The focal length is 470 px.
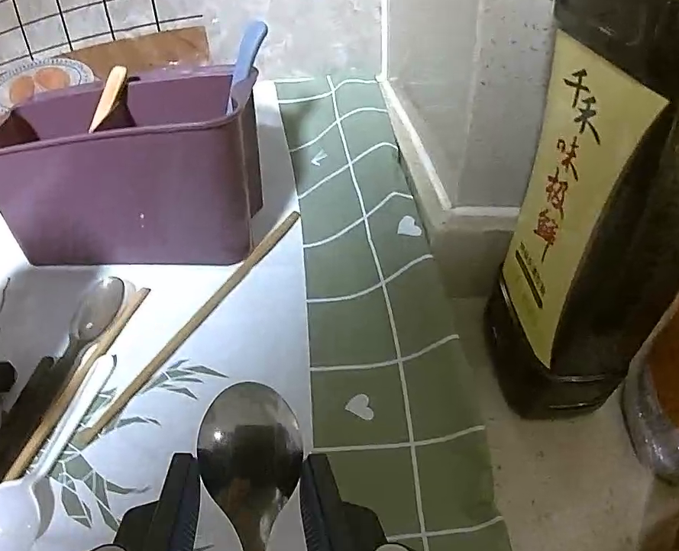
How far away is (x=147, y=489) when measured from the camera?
19.2 cm

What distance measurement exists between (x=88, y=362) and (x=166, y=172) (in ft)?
0.390

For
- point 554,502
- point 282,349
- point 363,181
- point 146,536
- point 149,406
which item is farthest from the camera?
point 363,181

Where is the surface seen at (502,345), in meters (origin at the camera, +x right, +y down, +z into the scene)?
(0.088, 0.034, 0.239)

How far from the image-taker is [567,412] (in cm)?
22.7

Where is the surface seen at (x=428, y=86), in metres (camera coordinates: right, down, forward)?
(0.061, -0.122, 0.284)

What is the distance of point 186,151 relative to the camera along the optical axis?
0.779 ft

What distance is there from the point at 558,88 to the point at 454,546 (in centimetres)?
19.3

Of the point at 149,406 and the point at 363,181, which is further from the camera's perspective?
the point at 363,181

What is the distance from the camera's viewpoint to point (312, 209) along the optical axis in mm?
329

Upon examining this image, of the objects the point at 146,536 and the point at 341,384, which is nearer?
the point at 146,536

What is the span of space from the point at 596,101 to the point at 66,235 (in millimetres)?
307

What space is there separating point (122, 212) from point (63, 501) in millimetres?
173

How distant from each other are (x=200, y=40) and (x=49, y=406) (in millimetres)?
308

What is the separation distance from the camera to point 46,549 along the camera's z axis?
162 millimetres

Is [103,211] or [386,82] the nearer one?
[103,211]

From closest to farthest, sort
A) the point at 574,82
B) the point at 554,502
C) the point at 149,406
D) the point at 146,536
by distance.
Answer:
the point at 146,536, the point at 574,82, the point at 554,502, the point at 149,406

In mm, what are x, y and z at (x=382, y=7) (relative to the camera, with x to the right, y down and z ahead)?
(45, -225, 348)

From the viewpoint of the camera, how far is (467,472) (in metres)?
0.199

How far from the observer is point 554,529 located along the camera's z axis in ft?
0.611

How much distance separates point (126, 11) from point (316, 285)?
27.9 cm

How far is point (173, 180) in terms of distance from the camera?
251 millimetres

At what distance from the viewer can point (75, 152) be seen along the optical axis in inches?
9.13
